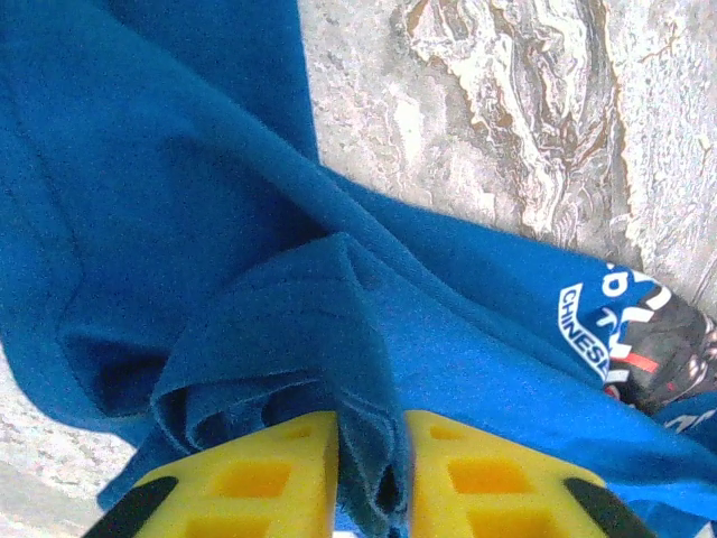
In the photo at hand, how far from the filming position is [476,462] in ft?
0.23

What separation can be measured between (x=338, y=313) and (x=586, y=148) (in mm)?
130

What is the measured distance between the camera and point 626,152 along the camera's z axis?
175 mm

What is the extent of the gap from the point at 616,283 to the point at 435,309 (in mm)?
120

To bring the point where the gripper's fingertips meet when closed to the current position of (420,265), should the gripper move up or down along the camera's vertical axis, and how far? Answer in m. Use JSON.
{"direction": "up", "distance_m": 0.036}

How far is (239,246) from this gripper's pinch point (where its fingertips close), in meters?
0.05

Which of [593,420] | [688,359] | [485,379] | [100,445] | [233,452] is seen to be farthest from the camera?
[688,359]

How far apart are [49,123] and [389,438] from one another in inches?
3.50

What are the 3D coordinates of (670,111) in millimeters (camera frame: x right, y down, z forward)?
(125, -65, 177)

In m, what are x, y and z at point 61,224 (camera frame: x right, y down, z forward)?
(-0.065, -0.010, 0.094)

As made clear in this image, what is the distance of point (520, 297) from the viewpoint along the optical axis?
173mm

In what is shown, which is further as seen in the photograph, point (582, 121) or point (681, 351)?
point (681, 351)

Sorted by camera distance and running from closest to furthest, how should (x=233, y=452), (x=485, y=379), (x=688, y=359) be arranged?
1. (x=233, y=452)
2. (x=485, y=379)
3. (x=688, y=359)

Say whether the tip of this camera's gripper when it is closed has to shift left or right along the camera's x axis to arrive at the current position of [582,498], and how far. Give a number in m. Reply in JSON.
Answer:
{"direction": "right", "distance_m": 0.028}

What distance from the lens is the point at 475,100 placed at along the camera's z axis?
134 millimetres

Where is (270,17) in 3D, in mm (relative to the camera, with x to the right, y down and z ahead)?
(-21, -56, 98)

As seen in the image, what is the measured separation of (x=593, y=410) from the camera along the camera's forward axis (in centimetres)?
17.8

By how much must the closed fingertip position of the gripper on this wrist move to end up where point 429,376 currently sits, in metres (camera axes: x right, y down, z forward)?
(0.019, -0.003, 0.042)

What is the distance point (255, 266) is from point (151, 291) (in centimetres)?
2.9

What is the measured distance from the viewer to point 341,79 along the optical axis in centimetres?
11.3

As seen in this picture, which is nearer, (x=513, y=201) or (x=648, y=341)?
(x=513, y=201)

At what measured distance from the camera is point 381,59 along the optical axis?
11.6 cm

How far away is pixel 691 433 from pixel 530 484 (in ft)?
0.97

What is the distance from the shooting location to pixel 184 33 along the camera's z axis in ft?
0.31

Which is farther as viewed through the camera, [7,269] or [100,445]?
[100,445]

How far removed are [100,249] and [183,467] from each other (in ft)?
0.19

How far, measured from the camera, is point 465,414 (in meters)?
0.16
